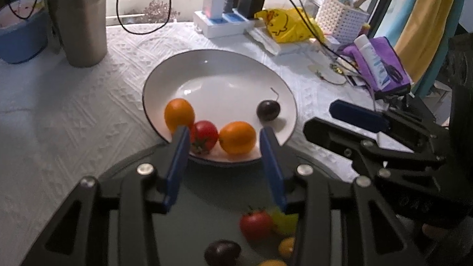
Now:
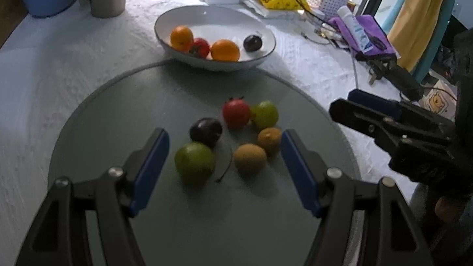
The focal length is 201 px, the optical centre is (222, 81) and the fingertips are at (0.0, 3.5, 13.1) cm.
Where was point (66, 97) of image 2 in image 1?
[52, 197]
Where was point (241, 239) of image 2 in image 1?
out of view
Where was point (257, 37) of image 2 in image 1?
[275, 104]
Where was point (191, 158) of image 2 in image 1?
out of view
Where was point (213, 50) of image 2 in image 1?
[223, 139]
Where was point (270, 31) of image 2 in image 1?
[285, 80]
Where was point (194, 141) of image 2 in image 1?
out of view
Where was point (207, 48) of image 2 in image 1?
[215, 135]
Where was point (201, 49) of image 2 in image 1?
[207, 142]
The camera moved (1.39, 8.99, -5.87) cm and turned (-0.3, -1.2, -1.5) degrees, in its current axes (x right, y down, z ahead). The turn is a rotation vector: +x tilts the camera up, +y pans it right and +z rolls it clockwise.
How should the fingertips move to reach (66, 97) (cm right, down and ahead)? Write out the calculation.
Same point in image 1: (52, 197)
Lens distortion: too large to triangulate
Estimated depth ≈ 17.5 cm
Right of the camera ≈ -17.5 cm
Down from the camera ≈ 1.7 cm
Offset = (right, down, depth) - fingertips = (-17.5, 1.7, 17.5) - (0.0, 3.5, 13.1) = (-17.5, -1.8, 4.4) cm
Between the fingers? no
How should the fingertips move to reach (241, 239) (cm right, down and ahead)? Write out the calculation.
Same point in image 1: out of view, so can't triangulate
Estimated depth ≈ 11.7 cm
Right of the camera ≈ 1.5 cm
Down from the camera ≈ 12.0 cm
Offset = (right, down, depth) - fingertips = (1.5, 12.0, 11.7) - (0.0, 3.5, 13.1) = (1.5, 8.5, -1.4) cm
Between the fingers? no
